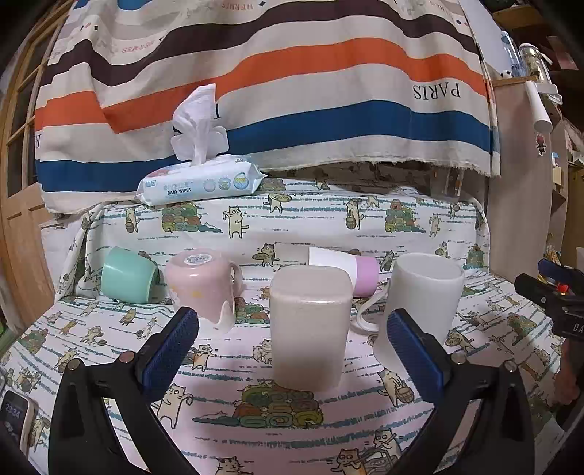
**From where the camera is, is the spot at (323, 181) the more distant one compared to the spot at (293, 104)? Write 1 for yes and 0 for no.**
1

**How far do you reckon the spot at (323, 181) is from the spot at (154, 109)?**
about 37.2cm

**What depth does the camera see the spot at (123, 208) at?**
about 32.3cm

